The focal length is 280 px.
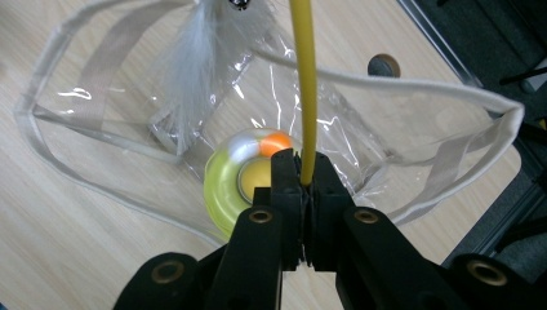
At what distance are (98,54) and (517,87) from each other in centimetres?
151.1

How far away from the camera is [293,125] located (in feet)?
1.173

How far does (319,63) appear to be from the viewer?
14.41 inches

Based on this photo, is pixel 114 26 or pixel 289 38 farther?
pixel 289 38

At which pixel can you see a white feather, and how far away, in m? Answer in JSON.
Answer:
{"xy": [192, 63], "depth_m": 0.337}

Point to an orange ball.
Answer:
(248,177)

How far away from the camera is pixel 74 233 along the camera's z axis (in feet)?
1.019

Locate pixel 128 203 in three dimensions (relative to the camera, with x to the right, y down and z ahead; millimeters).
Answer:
(-166, 55, 321)

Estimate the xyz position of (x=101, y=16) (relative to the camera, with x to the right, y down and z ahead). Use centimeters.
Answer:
(-19.9, -16.3, 32.3)

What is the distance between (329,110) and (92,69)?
0.264 meters

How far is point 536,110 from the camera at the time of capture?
46.24 inches

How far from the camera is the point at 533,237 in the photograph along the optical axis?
1155 millimetres

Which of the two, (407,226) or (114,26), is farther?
(407,226)

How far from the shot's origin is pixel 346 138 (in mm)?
369

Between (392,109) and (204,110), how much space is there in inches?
9.87

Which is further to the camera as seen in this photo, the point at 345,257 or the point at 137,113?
the point at 137,113

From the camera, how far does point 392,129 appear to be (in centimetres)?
38.1

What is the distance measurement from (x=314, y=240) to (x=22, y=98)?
25.2cm

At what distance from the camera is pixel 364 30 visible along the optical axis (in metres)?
0.380
